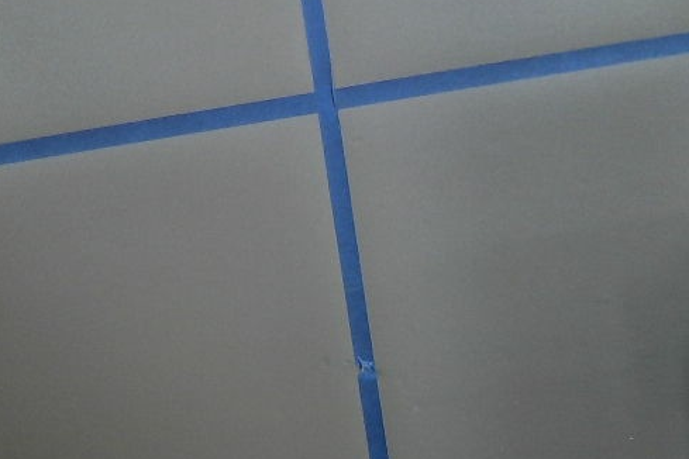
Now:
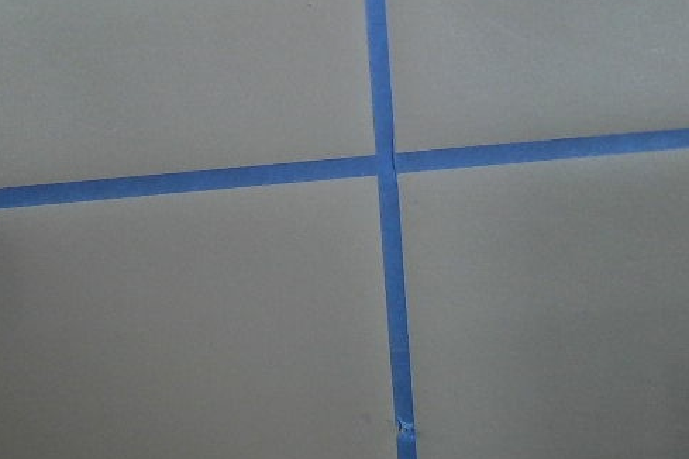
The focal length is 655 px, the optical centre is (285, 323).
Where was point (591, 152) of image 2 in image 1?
[533, 73]
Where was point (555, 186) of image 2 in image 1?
[500, 111]
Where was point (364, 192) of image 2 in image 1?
[305, 131]
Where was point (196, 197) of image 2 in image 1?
[136, 150]
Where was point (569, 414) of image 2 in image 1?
[528, 341]
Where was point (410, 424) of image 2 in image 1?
[370, 363]
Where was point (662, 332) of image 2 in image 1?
[616, 252]
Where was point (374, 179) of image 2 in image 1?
[315, 117]
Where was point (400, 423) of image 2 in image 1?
[360, 362]
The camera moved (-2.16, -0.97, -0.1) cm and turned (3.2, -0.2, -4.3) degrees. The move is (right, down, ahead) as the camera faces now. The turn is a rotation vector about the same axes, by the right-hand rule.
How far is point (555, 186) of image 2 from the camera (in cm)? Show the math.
In image 1: (500, 111)
Lens distortion: small
With the camera's turn undone = (500, 111) rotated by (-3.2, 0.2, 4.3) degrees = (513, 167)
Shift in x = 513 - 555 = -42 px
Pixels from centre = 513 - 285 = 228 px
Depth = (focal length × move right - pixels from centre × move ahead) / shift = (655 × (-2.16) - 228 × (-0.1)) / (-42) = (-1414.8 - (-22.8)) / (-42) = -1392 / (-42) = 33.1 cm
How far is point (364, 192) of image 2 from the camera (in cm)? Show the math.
In image 1: (305, 131)
Lens distortion: small
With the camera's turn undone = (305, 131) rotated by (-3.2, 0.2, 4.3) degrees = (320, 172)
Shift in x = 320 - 364 = -44 px
Pixels from centre = 320 - 285 = 35 px
Depth = (focal length × move right - pixels from centre × move ahead) / shift = (655 × (-2.16) - 35 × (-0.1)) / (-44) = (-1414.8 - (-3.5)) / (-44) = -1411.3 / (-44) = 32.1 cm
